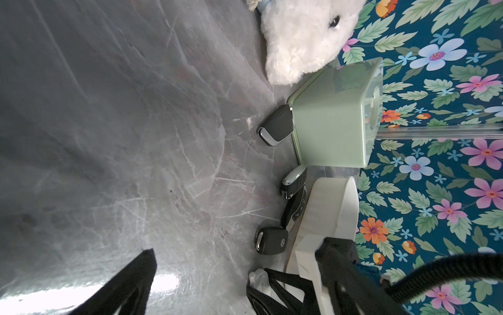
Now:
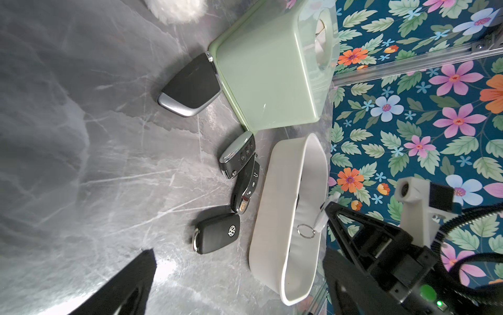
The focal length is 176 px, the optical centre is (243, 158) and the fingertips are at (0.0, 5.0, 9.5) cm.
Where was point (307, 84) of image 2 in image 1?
[363, 140]
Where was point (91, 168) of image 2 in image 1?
[220, 169]
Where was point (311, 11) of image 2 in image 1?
[370, 88]
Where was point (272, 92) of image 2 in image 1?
[332, 139]
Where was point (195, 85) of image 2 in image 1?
[280, 125]
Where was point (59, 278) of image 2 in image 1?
[193, 237]
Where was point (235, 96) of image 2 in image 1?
[298, 136]
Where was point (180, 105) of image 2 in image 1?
[270, 137]
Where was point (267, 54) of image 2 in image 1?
[336, 114]
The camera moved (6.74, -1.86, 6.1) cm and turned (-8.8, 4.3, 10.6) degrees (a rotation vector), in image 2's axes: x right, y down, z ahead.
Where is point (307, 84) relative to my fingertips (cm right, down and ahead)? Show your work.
Same point in image 1: (363, 140)
Lens distortion: small
Corrected for the turn = (363, 140) rotated by (8.8, -4.3, -10.6) degrees = (341, 93)
Shift in x = 341 − 307 = 34 px
Pixels from centre = 341 − 243 = 98 px
Depth = (focal length × move right − pixels from centre × move ahead) ÷ shift = (176 × 6.74 − 98 × 6.1) ÷ 34 = (1186.24 − 597.8) ÷ 34 = 588.44 ÷ 34 = 17.3 cm
Right of the camera ≈ 6.3 cm
Down from the camera ≈ -6.9 cm
Offset = (right, down, depth) − fingertips = (6.3, -6.9, 17.3) − (0.0, 5.0, 9.5) = (6.3, -11.9, 7.8) cm
Would closing now pinch that exact spot? no
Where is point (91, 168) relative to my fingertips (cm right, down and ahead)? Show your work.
Same point in image 1: (220, 169)
Lens distortion: small
Corrected for the turn = (220, 169) rotated by (8.8, -4.3, -10.6) degrees = (206, 147)
Shift in x = 206 − 91 = 115 px
Pixels from centre = 206 − 243 = -37 px
Depth = (focal length × move right − pixels from centre × move ahead) ÷ shift = (176 × 6.74 − (-37) × 6.1) ÷ 115 = (1186.24 − (-225.7)) ÷ 115 = 1411.94 ÷ 115 = 12.3 cm
Right of the camera = (x − centre x) × depth ÷ focal length = (91 − 243) × 12.3 ÷ 176 = -10.6 cm
Down from the camera = (y − centre y) × depth ÷ focal length = (168 − 158) × 12.3 ÷ 176 = 0.7 cm
Offset = (right, down, depth) − fingertips = (-10.6, 0.7, 12.3) − (0.0, 5.0, 9.5) = (-10.6, -4.3, 2.8) cm
Would closing now pinch that exact spot? no
